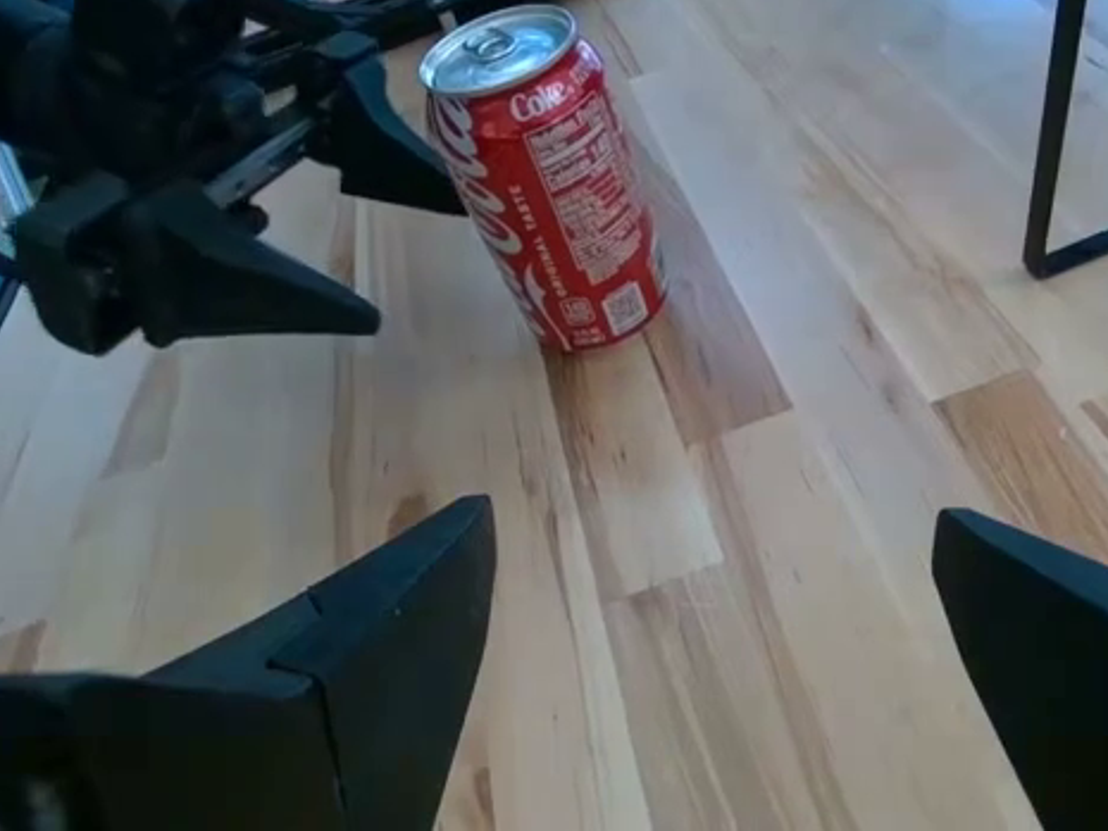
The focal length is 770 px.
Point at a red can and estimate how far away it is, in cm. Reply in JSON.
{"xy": [527, 129], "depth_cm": 24.9}
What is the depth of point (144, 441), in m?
0.36
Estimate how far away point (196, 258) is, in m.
0.26
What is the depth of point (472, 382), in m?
0.34
